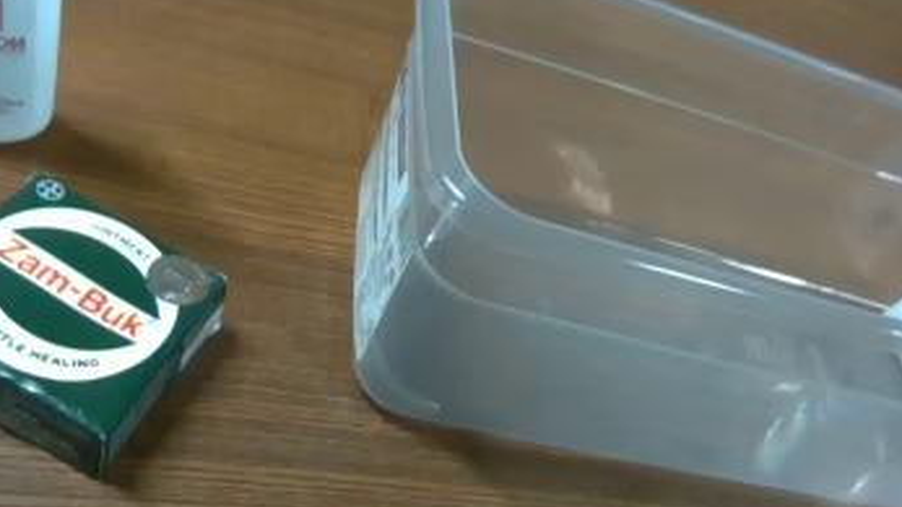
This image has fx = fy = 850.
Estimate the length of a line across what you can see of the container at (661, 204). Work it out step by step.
True size: about 15.3 cm
Edge pixels: (768, 484), (850, 73)
Size in pixels = sqrt((850 - 768)^2 + (484 - 73)^2) = 419 px
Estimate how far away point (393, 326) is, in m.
0.230
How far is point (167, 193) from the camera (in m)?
0.291
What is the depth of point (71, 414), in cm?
20.5
